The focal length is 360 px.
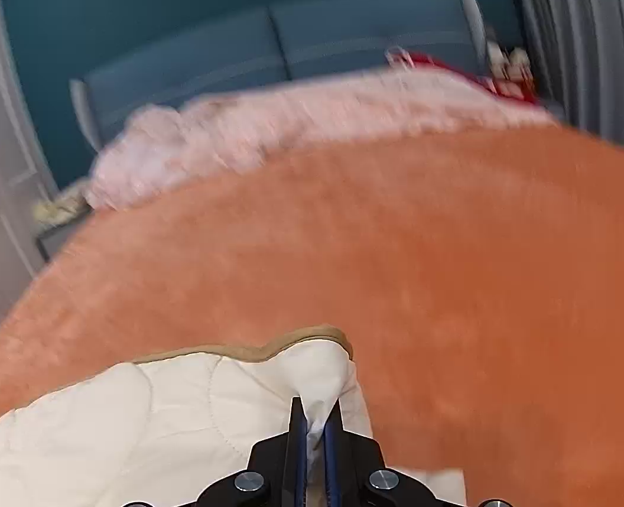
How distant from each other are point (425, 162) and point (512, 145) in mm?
283

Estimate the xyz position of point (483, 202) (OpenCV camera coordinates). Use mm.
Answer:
(284, -95, 563)

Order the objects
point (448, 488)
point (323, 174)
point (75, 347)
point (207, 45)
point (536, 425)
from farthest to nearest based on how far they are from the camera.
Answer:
point (207, 45)
point (323, 174)
point (75, 347)
point (536, 425)
point (448, 488)

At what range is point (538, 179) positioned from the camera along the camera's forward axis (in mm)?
617

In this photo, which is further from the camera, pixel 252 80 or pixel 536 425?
pixel 252 80

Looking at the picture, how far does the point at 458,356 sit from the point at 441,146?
2.485ft

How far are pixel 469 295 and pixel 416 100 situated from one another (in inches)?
39.38

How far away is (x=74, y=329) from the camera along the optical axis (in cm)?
50.7

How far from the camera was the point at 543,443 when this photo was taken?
19.8 centimetres

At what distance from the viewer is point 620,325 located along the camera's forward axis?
0.878 feet

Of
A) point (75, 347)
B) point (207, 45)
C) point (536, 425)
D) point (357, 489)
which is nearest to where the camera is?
point (357, 489)

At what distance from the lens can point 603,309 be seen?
0.293 m

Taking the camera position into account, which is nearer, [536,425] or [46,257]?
[536,425]

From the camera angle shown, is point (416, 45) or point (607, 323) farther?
point (416, 45)

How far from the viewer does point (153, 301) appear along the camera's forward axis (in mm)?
517

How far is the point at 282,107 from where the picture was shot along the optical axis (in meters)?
1.179

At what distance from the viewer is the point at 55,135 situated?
1.573 meters

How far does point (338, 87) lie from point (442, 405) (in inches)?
47.25

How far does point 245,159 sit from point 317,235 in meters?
0.634

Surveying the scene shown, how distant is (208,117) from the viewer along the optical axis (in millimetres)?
1233

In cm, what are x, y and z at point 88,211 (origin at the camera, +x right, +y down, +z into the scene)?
(-102.1, -23.5, 146.8)

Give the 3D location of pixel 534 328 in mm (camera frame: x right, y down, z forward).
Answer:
(213, 63, 299)

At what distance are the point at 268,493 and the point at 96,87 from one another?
6.148ft
